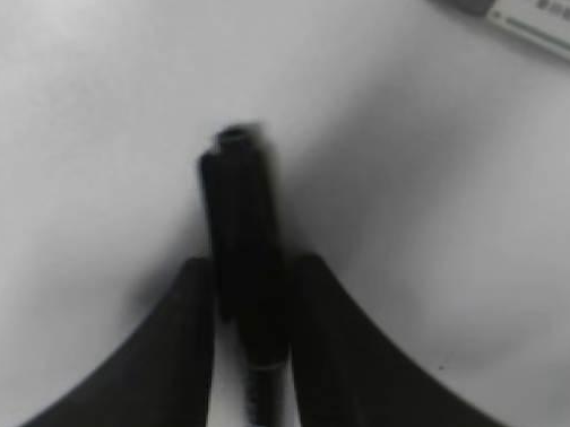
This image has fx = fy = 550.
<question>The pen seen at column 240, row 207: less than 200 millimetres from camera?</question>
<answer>yep</answer>
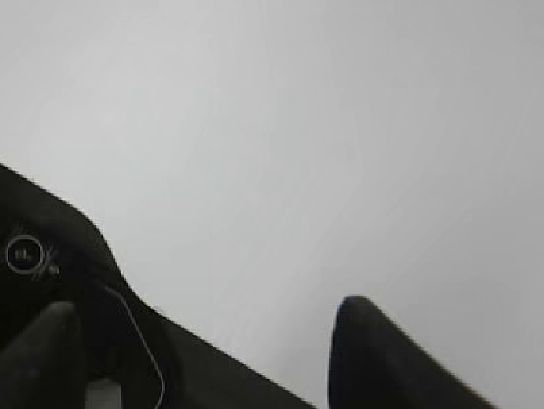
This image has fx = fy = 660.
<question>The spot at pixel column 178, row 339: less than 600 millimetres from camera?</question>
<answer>nope</answer>
